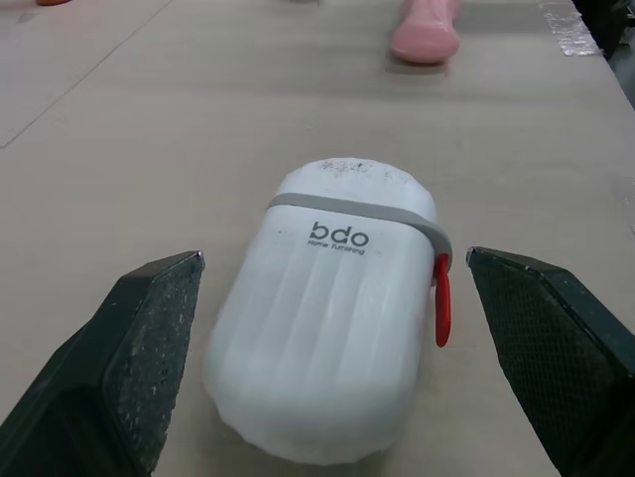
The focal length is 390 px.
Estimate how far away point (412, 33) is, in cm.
26.8
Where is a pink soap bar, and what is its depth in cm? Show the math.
Location: (427, 39)
Edges: (395, 31), (455, 31)
Apparent size = 455 - 395 = 60 px
Physical size: about 4.2 cm
Distance = focal length * physical size / apparent size = 390 * 4.2 / 60 = 27.3 cm
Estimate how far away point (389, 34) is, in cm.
31.5
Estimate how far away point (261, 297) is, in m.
0.115
